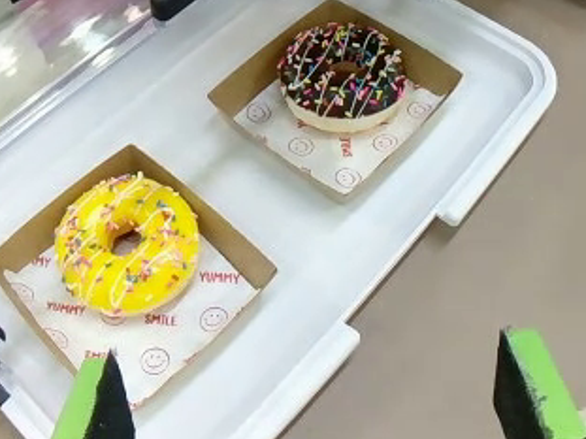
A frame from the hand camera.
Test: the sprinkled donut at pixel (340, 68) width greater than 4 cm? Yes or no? yes
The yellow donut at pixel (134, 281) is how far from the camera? Looking through the camera, the yellow donut at pixel (134, 281) is about 40.1 cm away.
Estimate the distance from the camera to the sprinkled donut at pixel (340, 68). Seen from the camera, the sprinkled donut at pixel (340, 68) lies at a depth of 48.7 cm.
